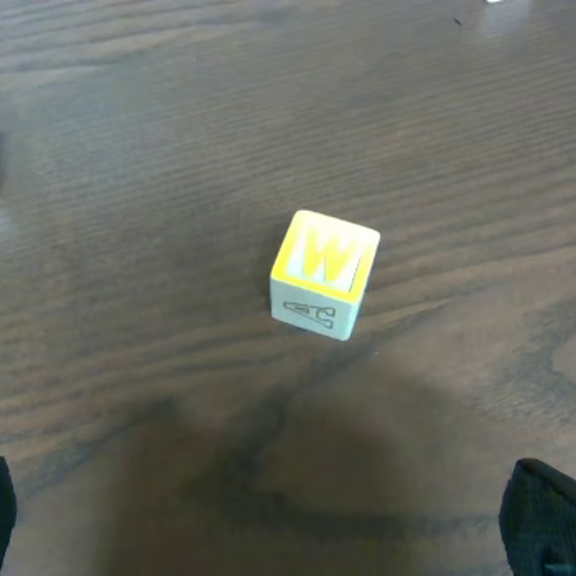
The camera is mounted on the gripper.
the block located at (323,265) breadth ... 2.9 cm
